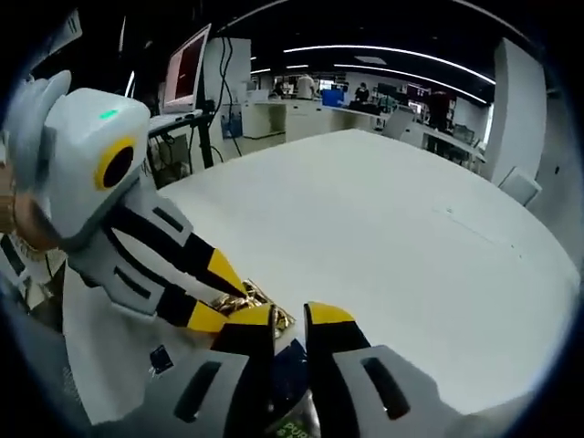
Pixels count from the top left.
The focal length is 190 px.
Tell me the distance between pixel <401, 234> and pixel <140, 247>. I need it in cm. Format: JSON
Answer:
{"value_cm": 36.5}
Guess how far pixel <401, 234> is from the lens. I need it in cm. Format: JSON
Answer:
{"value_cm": 23.7}
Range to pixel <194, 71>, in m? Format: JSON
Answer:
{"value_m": 0.327}
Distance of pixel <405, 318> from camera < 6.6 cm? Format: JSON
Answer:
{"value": false}
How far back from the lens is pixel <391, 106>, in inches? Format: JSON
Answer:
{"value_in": 147.1}
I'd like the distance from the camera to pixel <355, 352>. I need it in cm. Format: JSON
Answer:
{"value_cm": 5.7}
